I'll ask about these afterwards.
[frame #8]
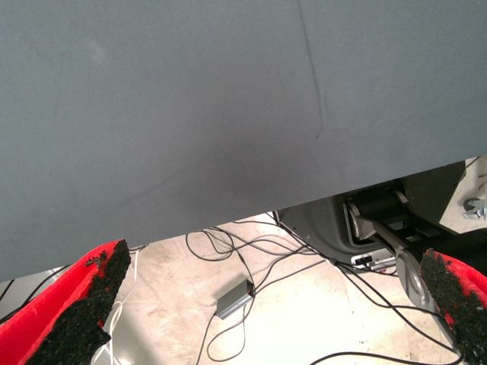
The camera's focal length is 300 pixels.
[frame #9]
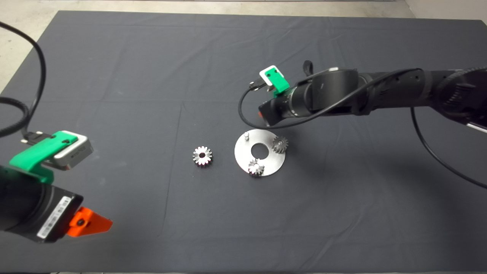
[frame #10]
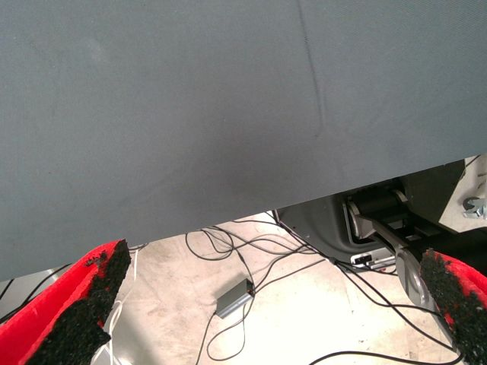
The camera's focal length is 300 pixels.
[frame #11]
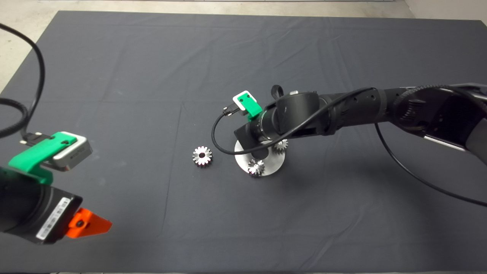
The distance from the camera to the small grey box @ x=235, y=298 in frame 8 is 1622 mm.
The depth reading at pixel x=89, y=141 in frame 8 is 282 mm.
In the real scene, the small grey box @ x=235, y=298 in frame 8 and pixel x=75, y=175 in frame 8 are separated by 1468 mm, point to point.
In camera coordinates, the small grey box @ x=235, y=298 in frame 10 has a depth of 1619 mm.
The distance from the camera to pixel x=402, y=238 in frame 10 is 707 mm.
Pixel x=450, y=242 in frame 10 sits 582 mm from the camera.
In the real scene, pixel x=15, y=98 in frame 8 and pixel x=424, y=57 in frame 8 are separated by 369 mm, point to point.
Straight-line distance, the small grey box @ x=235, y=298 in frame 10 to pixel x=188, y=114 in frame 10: 1505 mm.
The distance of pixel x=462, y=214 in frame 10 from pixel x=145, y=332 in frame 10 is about 1888 mm.
